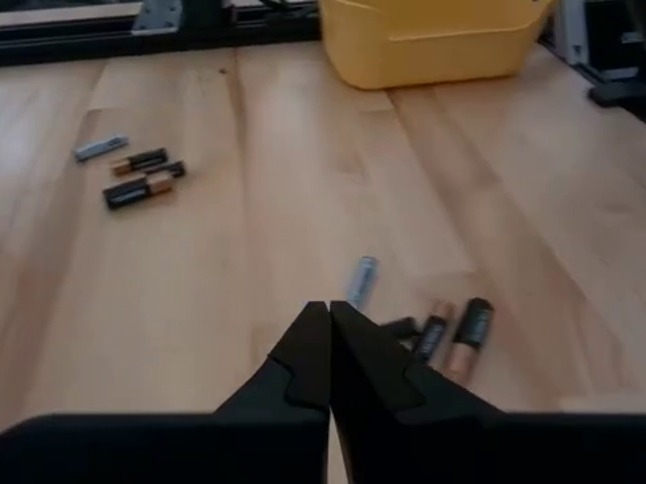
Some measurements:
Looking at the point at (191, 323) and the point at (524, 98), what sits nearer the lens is the point at (191, 323).
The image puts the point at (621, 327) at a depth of 240 millimetres.
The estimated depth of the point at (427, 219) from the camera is 293 millimetres.
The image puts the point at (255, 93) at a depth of 409 millimetres.
